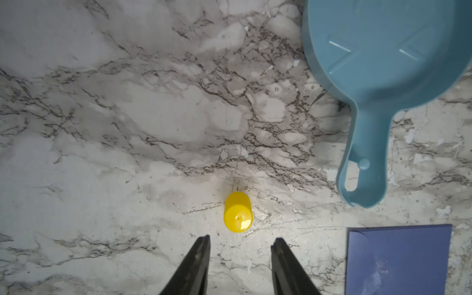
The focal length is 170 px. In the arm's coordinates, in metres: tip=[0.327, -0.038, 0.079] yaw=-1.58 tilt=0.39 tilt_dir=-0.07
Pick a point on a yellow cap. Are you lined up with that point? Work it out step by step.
Yellow cap: pixel (238, 212)
Where the gripper would land: (237, 210)
Error right in the image ≈ 0.001 m
Error up in the image ≈ -0.001 m
Image right, in the arm's axes = (cos(yaw), sin(yaw)) = (cos(-1.58), sin(-1.58)) = (-0.009, -1.000)
Image up, in the arm's axes = (-sin(yaw), cos(yaw)) = (1.000, -0.009)
Move = error right × image right + error up × image up = 0.001 × (-0.009, -1.000) + (-0.001) × (1.000, -0.009) = (-0.001, -0.001) m
Target = tip + move = (0.327, -0.038) + (-0.001, -0.001) = (0.326, -0.039) m
Distance to move = √((-0.001)² + (-0.001)²) = 0.001 m
Lined up (within 0.02 m)? 0.001 < 0.02, so yes
